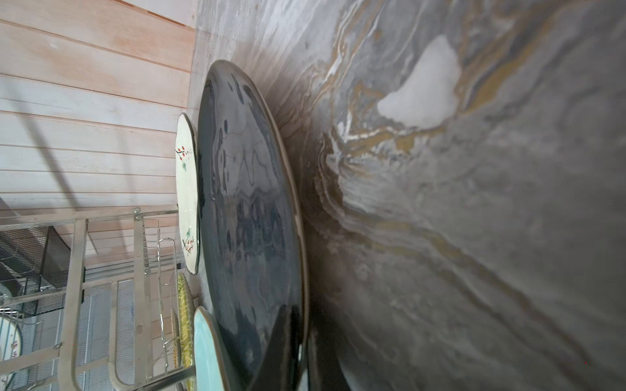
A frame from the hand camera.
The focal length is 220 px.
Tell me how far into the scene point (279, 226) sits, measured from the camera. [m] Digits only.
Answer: 0.099
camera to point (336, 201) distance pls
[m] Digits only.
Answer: 0.085
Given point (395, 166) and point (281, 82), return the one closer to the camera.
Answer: point (395, 166)
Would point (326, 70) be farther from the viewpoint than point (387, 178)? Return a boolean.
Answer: true
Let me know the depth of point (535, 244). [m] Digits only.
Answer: 0.041
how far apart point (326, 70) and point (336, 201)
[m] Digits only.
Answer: 0.049
